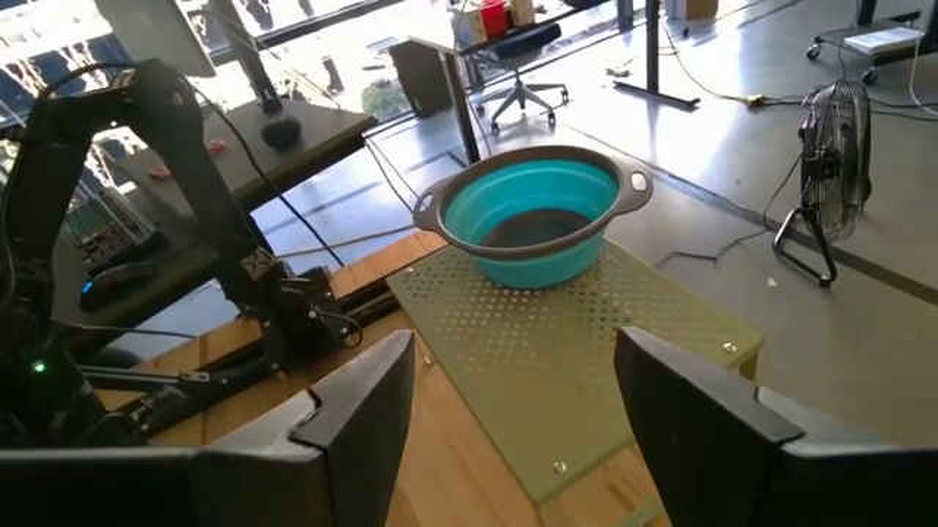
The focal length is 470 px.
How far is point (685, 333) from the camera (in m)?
0.406
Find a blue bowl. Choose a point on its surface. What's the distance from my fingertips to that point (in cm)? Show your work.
Where the fingertips would meet: at (524, 343), depth ≈ 10.9 cm
Blue bowl: at (535, 220), depth ≈ 56.9 cm
Ahead = object depth − fingertip depth = 56.9 − 10.9 = 46.0 cm
Right of the fingertips ≈ 5.8 cm
Down from the fingertips ≈ -7.0 cm
Distance = √(ahead² + right² + down²) = √(46.0² + 5.8² + (-7.0)²) = 46.9 cm
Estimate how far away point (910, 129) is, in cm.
231.1
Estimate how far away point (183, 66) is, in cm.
90.3
